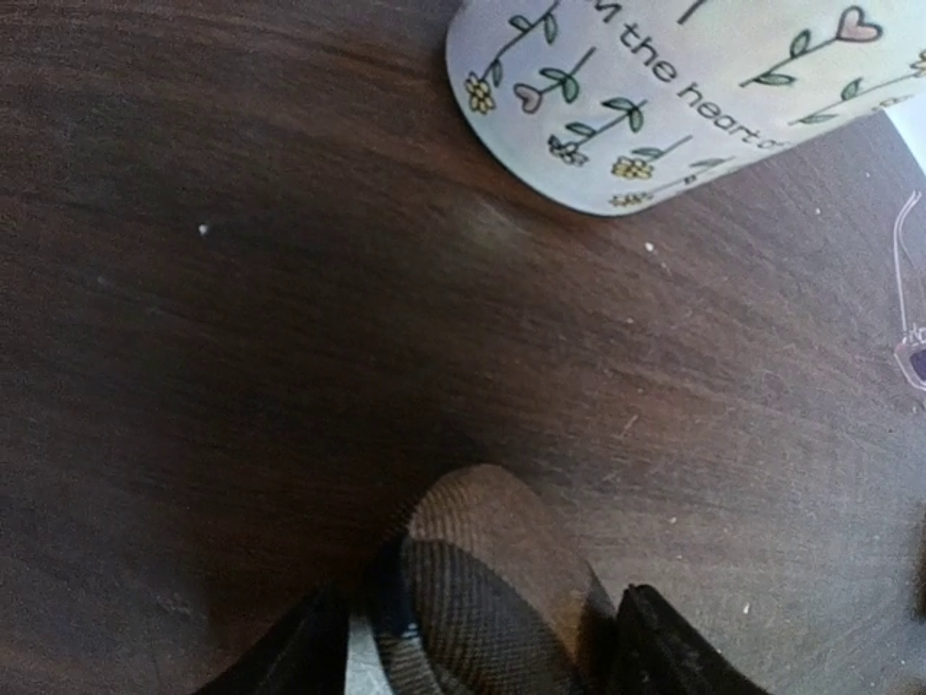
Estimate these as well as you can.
Query: For this frame, decide whether the end effector is aligned with the white flower-printed mug to within 4 cm.
a) No b) Yes
Result: a
Query: What depth would a depth sensor at the camera report for the white flower-printed mug?
a) 15.7 cm b) 8.4 cm c) 4.5 cm
Result: b
